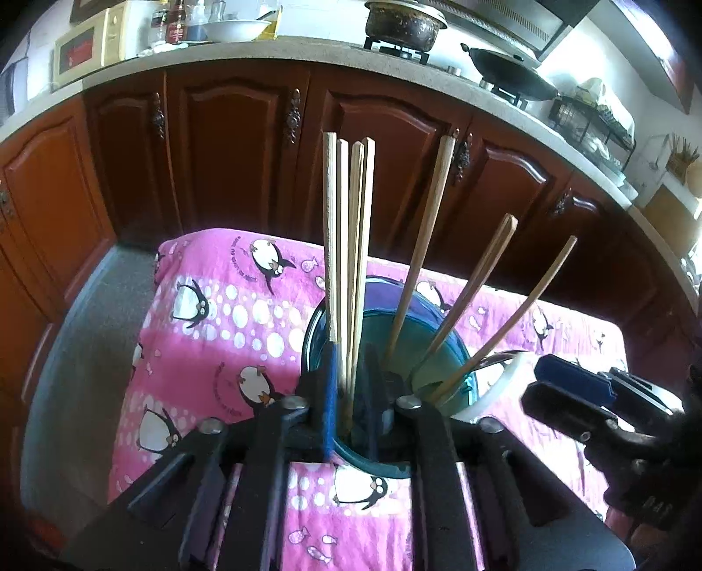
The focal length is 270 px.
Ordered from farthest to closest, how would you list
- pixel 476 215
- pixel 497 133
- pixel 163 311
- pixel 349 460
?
pixel 476 215 → pixel 497 133 → pixel 163 311 → pixel 349 460

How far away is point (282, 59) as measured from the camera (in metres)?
0.433

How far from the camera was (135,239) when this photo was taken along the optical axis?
2.781ft

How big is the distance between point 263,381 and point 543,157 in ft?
2.752

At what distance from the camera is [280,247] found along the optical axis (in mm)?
292

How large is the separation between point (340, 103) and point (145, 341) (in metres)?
0.602

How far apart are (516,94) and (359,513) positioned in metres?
1.083

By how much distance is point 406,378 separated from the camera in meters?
0.192

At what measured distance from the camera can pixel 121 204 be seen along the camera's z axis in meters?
0.713

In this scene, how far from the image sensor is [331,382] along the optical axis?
0.093 m

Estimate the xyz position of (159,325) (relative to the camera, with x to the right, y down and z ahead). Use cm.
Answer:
(-20.9, 4.2, 24.5)

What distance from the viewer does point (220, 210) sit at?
0.758 m

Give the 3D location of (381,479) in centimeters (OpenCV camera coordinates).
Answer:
(3.2, 17.7, 20.2)

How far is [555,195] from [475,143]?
1.130 feet

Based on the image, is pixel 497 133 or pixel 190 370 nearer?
pixel 190 370

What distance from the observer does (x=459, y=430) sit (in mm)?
69

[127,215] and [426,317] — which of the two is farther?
[127,215]

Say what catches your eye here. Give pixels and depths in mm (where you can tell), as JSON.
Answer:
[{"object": "teal utensil holder", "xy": [425, 332], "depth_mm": 188}, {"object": "countertop", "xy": [306, 48]}, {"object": "microwave", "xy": [91, 44]}, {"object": "pink penguin cloth", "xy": [210, 316], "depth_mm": 255}]
